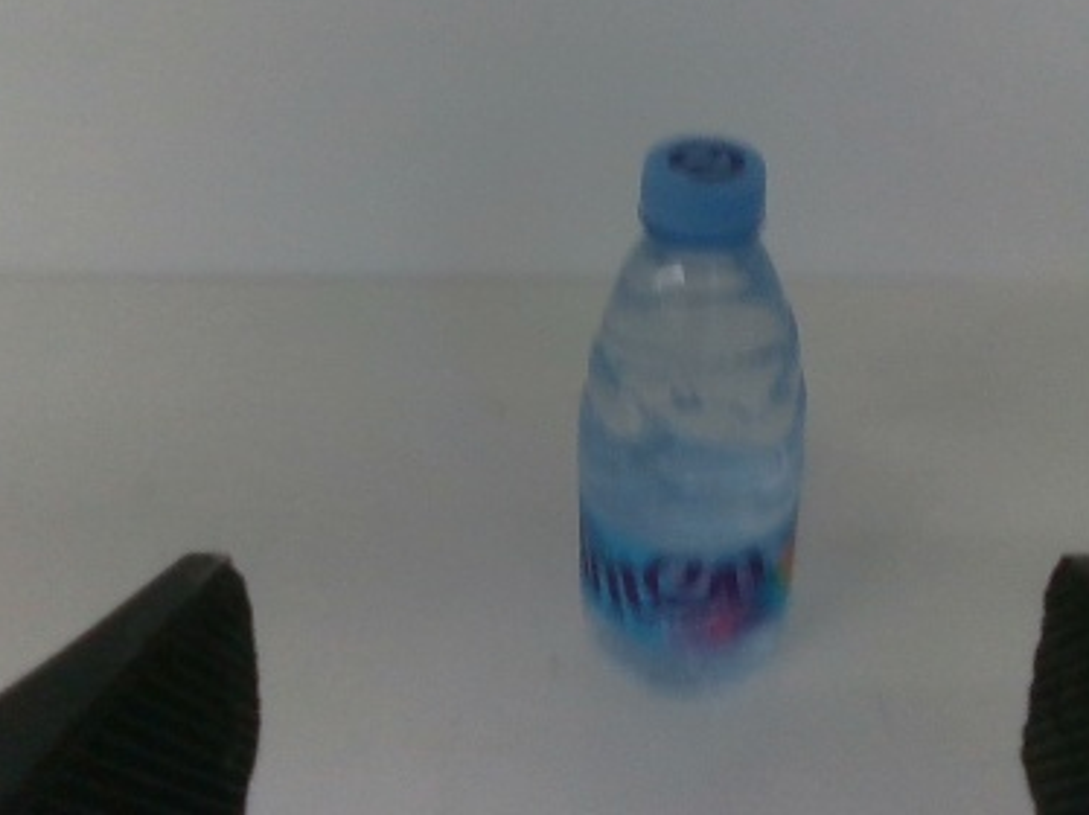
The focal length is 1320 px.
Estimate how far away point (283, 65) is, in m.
0.56
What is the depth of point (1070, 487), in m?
0.49
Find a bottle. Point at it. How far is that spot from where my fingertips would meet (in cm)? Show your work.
Where the fingertips would meet: pixel (653, 639), depth ~ 11.9 cm
Bottle: pixel (691, 406), depth ~ 36.1 cm
Ahead = object depth - fingertip depth = 36.1 - 11.9 = 24.2 cm
Right of the fingertips ~ 2.4 cm
Down from the fingertips ~ 0.1 cm
Straight-line distance = sqrt(ahead**2 + right**2 + down**2) = sqrt(24.2**2 + 2.4**2 + 0.1**2) = 24.3 cm
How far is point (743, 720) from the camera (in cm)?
40.3
